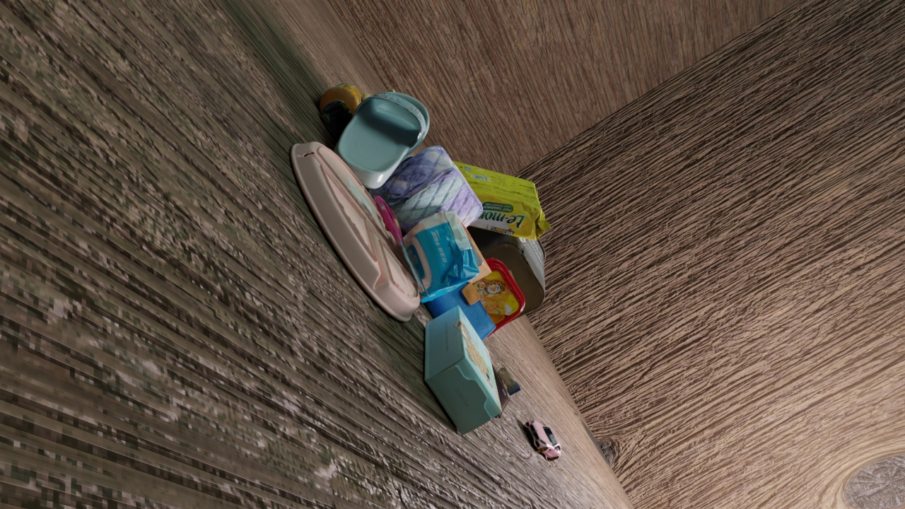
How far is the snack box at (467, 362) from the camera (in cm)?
73.0
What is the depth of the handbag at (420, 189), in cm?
102.9
